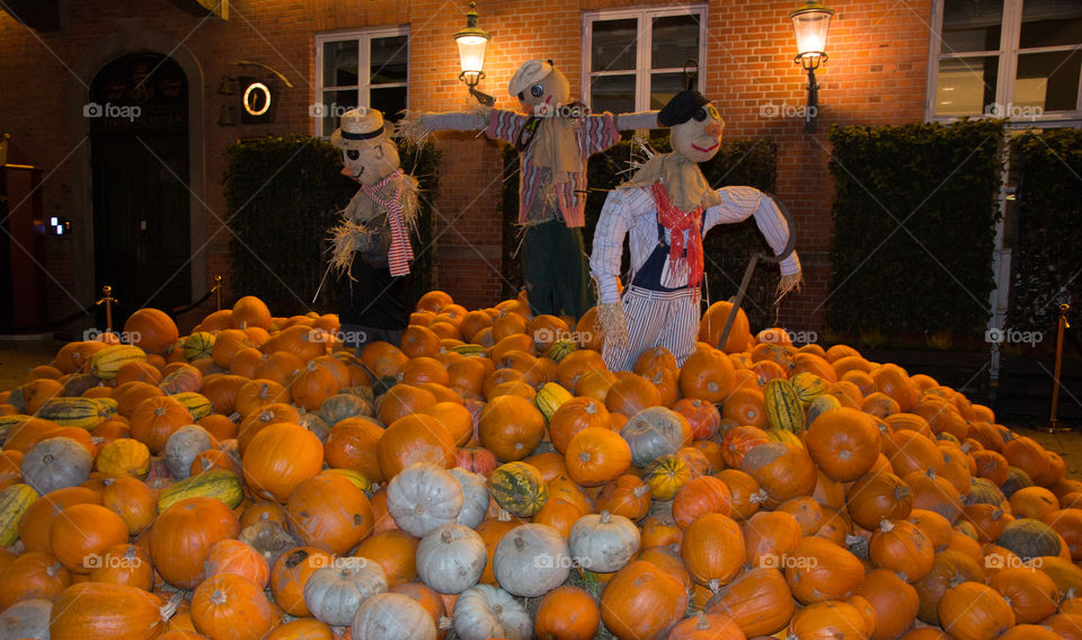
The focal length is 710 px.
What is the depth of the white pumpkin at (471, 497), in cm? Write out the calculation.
Endpoints: (466, 469), (475, 529)
True size ≈ 20.1 cm
Apparent size = √((475 - 466)² + (529 - 469)²) = 61 px
Depth = focal length × true size / apparent size = 710 × 20.1 / 61 = 234.0 cm
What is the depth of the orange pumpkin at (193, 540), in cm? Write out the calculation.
Endpoints: (221, 500), (162, 578)
True size ≈ 28.8 cm
Apparent size = √((221 - 162)² + (578 - 500)²) = 98 px
Depth = focal length × true size / apparent size = 710 × 28.8 / 98 = 208.7 cm
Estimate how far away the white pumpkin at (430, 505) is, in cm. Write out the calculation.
Endpoints: (386, 499), (464, 499)
True size ≈ 24.1 cm
Apparent size = 464 - 386 = 78 px
Depth = focal length × true size / apparent size = 710 × 24.1 / 78 = 219.4 cm
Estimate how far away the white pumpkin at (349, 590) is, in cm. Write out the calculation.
Endpoints: (312, 616), (373, 560)
True size ≈ 22.3 cm
Apparent size = √((373 - 312)² + (616 - 560)²) = 83 px
Depth = focal length × true size / apparent size = 710 × 22.3 / 83 = 190.8 cm
